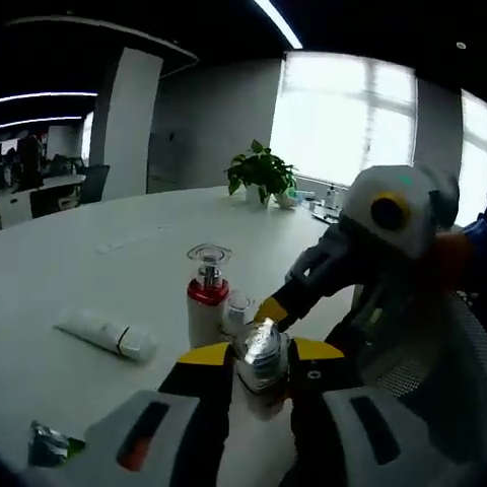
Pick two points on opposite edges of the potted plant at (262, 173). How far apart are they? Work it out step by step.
Physical size ≈ 28.7 cm
Edge pixels: (246, 195), (276, 156)
Size in pixels = √((276 − 246)² + (195 − 156)²) = 49 px
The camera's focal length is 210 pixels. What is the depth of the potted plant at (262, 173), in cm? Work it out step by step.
Distance = focal length × physical size / size in pixels = 210 × 28.7 / 49 = 123.0 cm
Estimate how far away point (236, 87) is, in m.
2.57
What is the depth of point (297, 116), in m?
2.30
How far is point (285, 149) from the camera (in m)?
2.51
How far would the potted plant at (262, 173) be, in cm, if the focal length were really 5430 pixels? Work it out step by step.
Distance = focal length × physical size / size in pixels = 5430 × 28.7 / 49 = 3180.4 cm
